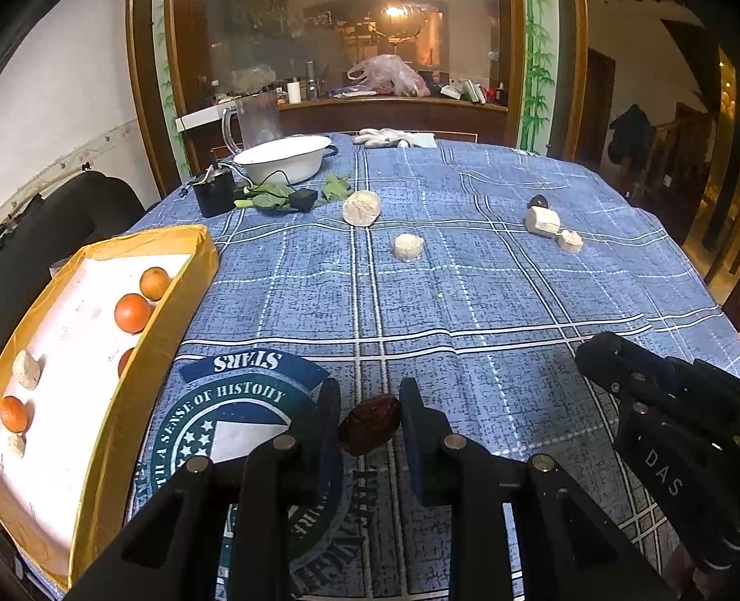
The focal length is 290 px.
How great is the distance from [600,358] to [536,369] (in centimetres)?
5.0

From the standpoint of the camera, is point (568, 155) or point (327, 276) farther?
point (568, 155)

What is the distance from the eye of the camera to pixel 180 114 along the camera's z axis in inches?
29.39

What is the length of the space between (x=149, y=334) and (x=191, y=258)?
7.1cm

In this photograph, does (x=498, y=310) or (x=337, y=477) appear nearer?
(x=337, y=477)

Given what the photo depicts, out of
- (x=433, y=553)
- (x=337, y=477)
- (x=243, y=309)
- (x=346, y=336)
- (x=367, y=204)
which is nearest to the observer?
(x=433, y=553)

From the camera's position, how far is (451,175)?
0.379 m

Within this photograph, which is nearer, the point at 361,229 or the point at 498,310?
the point at 498,310

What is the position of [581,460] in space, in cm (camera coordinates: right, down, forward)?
(11.2, 8.3, 10.8)

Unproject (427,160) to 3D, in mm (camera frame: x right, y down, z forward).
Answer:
(90, -220, 419)

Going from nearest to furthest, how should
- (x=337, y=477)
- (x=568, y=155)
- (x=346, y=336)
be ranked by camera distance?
(x=337, y=477), (x=346, y=336), (x=568, y=155)

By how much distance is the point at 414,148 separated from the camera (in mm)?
451

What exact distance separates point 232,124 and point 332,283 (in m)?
0.896

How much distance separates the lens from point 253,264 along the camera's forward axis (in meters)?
0.240

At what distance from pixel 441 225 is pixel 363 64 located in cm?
80.3

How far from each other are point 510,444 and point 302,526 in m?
0.106

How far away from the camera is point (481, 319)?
0.186 meters

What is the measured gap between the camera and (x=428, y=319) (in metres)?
0.184

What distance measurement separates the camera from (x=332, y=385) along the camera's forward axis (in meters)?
0.113

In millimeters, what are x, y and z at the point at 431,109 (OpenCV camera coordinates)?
(178, -553, 709)

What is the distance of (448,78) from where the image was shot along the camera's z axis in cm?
74.9

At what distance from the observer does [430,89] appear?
71.7 cm

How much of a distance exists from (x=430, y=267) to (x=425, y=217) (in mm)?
85
